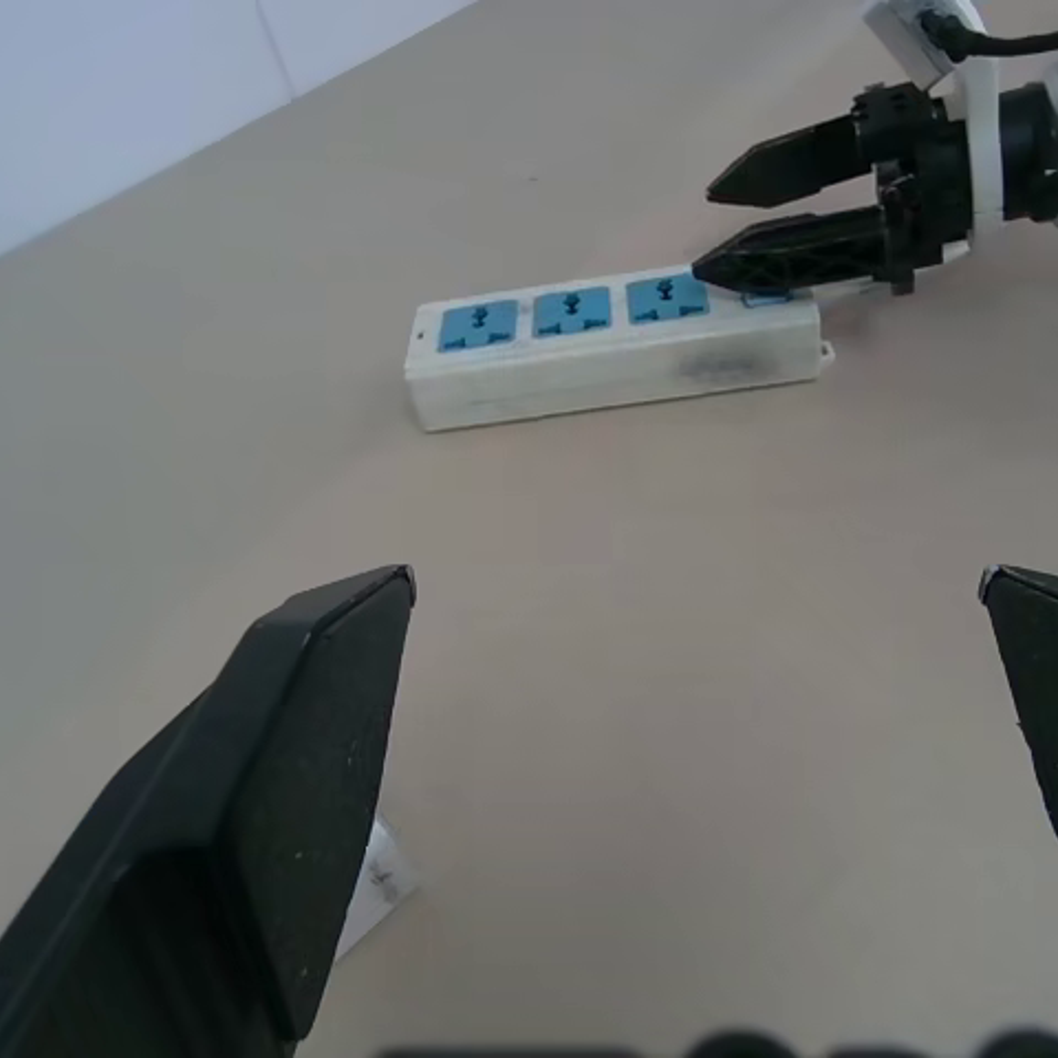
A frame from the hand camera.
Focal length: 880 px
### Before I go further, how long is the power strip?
About 0.173 m

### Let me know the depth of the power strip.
About 0.360 m

